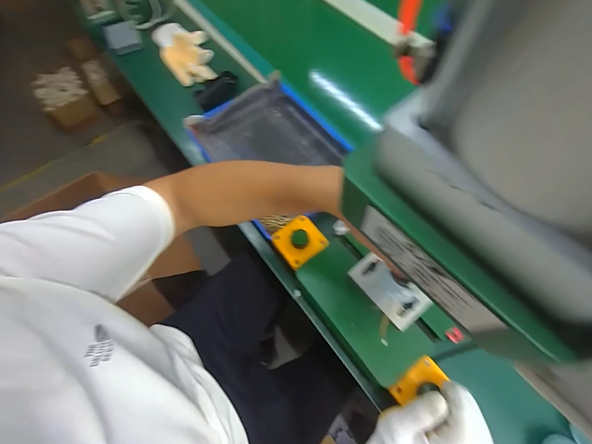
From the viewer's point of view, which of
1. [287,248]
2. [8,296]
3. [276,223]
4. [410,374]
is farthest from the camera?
[276,223]

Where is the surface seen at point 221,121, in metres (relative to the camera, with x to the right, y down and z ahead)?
(-0.162, -0.219, 0.624)

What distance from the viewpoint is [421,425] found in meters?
0.31

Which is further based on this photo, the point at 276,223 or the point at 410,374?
the point at 276,223

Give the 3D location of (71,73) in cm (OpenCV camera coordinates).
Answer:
(-129.4, -85.3, 165.0)

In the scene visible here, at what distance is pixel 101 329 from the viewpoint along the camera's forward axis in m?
0.29

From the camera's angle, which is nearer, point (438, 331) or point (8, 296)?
point (8, 296)

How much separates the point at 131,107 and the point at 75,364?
156.2 cm

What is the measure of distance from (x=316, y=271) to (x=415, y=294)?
0.14 meters

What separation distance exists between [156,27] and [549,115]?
94.4 cm

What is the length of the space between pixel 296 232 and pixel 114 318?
258 millimetres

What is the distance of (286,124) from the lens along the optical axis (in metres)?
0.62

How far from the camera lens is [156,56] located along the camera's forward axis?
2.510 feet

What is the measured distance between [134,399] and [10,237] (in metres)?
0.22

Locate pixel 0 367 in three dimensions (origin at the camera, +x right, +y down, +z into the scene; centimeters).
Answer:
(-21.1, 10.4, 20.5)

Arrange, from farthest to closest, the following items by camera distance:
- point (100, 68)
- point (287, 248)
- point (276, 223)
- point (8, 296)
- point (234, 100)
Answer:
point (100, 68) → point (234, 100) → point (276, 223) → point (287, 248) → point (8, 296)

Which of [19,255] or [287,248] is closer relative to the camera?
[19,255]

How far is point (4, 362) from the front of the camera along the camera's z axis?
20.7 centimetres

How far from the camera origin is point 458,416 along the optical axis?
0.974 ft

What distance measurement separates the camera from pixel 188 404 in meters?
0.41

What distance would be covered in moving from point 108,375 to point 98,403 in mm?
29

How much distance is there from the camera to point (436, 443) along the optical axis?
0.977 feet

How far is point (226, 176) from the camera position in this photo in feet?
1.09
